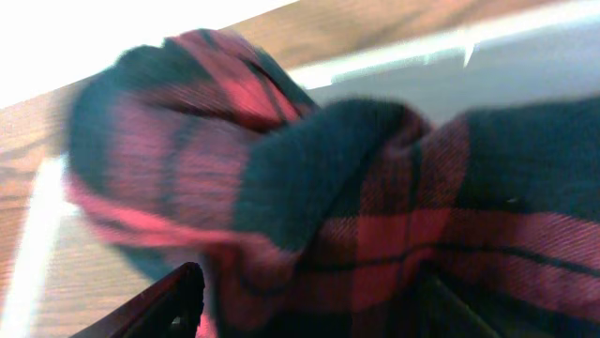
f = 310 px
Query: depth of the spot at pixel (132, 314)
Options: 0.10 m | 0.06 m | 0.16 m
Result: 0.06 m
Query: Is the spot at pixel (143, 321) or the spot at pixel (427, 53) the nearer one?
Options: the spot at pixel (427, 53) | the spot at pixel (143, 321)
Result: the spot at pixel (143, 321)
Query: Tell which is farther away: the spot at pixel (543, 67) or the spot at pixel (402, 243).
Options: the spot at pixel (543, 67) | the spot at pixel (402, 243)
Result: the spot at pixel (543, 67)
